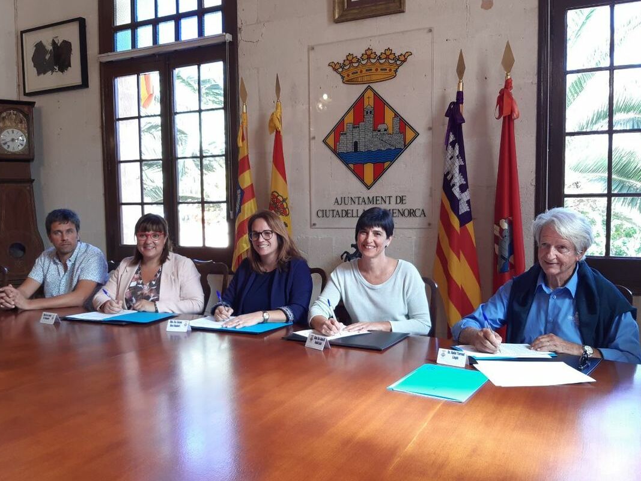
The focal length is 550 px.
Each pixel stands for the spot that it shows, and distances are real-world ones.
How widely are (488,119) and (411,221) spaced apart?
2.45 feet

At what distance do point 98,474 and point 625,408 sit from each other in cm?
111

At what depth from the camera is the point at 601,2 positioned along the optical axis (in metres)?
3.02

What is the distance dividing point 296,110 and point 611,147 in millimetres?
1918

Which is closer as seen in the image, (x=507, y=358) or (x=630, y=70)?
(x=507, y=358)

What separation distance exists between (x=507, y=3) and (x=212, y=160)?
222 centimetres

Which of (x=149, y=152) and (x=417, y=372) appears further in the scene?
(x=149, y=152)

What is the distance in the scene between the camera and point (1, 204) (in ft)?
14.4

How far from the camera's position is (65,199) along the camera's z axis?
15.2ft

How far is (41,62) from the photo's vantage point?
463 cm

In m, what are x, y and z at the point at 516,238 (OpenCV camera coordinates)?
(1.07, -0.01, 3.03)

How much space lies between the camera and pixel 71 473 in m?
0.96

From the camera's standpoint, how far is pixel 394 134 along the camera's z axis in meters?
3.45

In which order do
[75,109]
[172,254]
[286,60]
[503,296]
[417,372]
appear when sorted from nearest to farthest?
[417,372]
[503,296]
[172,254]
[286,60]
[75,109]

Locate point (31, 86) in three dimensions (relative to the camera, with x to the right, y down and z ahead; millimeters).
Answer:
(-2496, -1331, 4692)

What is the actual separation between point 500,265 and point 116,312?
2008 mm

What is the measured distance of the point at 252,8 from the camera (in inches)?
151

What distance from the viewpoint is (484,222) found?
10.7 feet

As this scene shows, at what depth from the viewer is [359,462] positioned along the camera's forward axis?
992mm

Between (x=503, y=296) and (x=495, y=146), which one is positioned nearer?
(x=503, y=296)

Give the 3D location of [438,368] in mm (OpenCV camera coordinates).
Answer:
(333, 363, 1564)

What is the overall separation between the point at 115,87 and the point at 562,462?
14.2ft

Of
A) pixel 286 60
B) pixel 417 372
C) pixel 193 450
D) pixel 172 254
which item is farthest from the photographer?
pixel 286 60
